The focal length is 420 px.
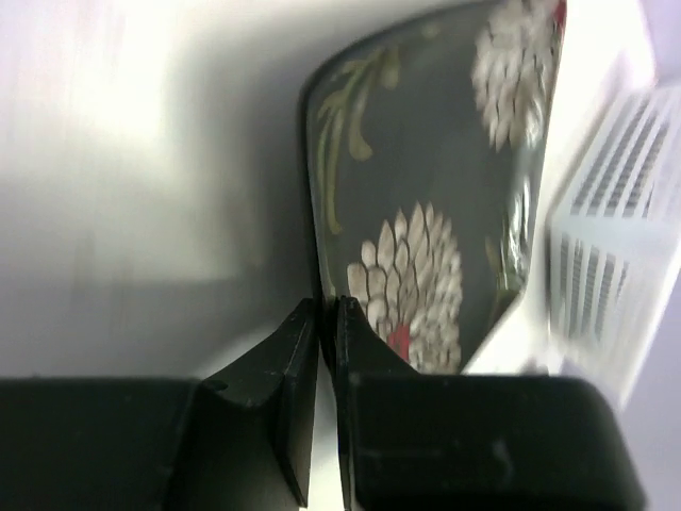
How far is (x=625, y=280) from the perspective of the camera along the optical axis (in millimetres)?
353

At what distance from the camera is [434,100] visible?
17.6 cm

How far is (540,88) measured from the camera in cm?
24.8

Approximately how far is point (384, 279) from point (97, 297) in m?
0.107

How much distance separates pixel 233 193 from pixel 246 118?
2.2 cm

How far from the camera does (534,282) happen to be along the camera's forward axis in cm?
40.8

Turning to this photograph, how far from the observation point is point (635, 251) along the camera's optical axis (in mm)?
329

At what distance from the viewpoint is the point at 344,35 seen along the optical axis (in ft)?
0.449

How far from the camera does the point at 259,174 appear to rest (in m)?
0.131

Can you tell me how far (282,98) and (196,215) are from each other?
0.045 m

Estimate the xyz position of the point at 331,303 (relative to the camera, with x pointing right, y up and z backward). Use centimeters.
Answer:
(-0.4, -1.5, -14.4)

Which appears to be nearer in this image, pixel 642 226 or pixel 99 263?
pixel 99 263

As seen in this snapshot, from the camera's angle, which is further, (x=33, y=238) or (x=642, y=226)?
(x=642, y=226)

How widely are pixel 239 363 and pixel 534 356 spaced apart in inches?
19.40

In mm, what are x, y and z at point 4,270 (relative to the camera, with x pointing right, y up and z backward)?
(-74, -2, -90)

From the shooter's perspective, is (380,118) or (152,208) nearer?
(152,208)

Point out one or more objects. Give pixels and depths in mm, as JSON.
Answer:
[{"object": "plastic bin", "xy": [617, 266], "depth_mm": 352}]

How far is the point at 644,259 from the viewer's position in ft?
1.071
